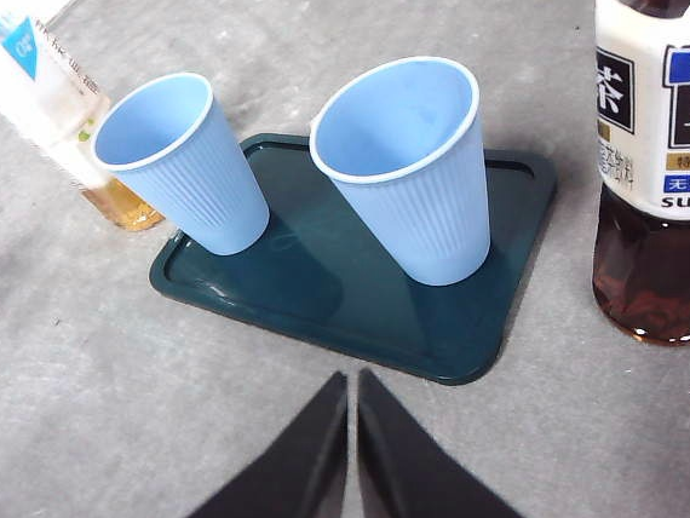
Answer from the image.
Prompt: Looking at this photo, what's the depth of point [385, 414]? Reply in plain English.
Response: It's about 3.9 inches away.

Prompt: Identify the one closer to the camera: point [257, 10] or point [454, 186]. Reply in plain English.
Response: I'd say point [454, 186].

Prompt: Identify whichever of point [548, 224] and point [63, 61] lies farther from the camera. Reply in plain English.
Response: Point [63, 61] is deeper.

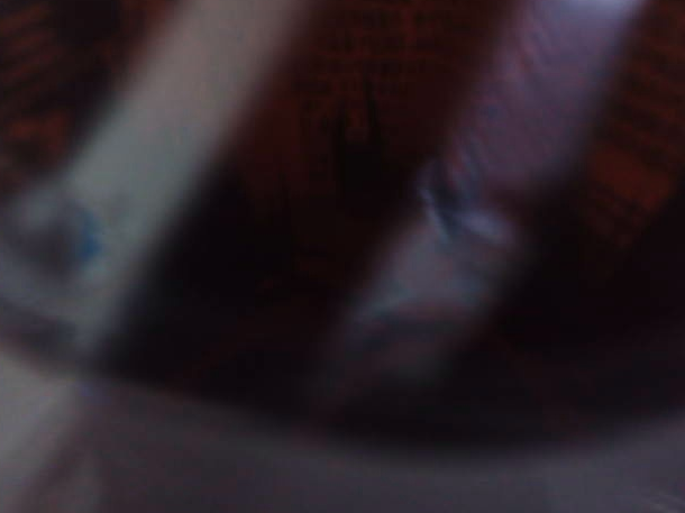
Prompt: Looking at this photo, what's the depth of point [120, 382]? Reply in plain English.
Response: It's about 4.5 inches away.

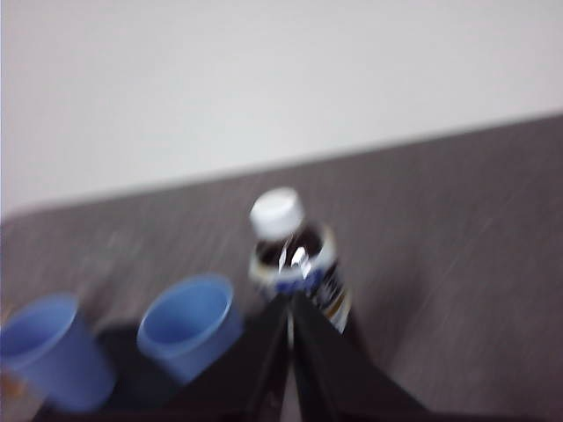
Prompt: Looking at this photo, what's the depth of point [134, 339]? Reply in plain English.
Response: It's about 18.6 inches away.

